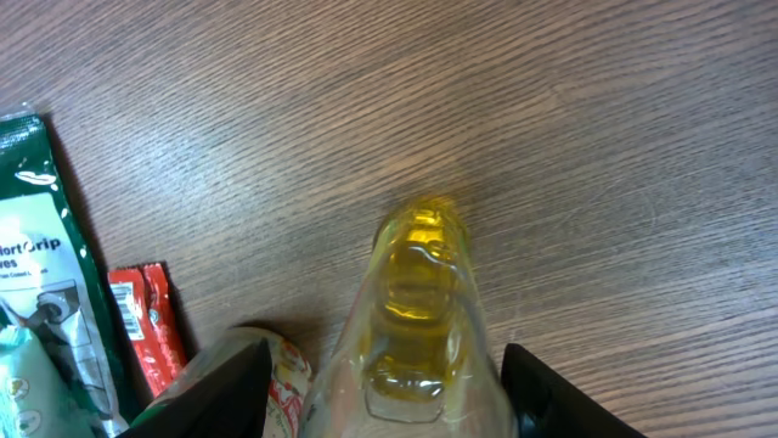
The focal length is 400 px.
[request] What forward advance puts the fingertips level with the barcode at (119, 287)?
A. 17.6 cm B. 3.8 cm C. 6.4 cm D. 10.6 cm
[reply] D.
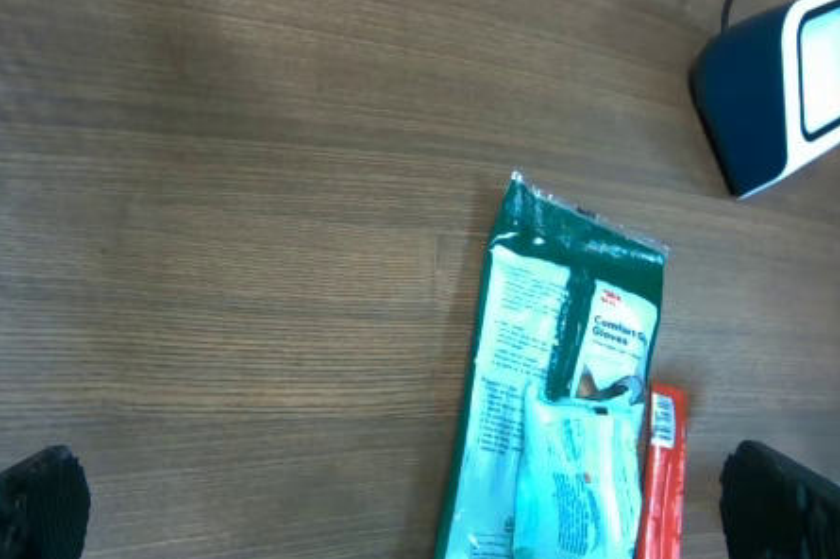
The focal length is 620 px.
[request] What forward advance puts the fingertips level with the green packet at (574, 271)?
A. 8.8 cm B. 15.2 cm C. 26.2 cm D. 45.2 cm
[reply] C.
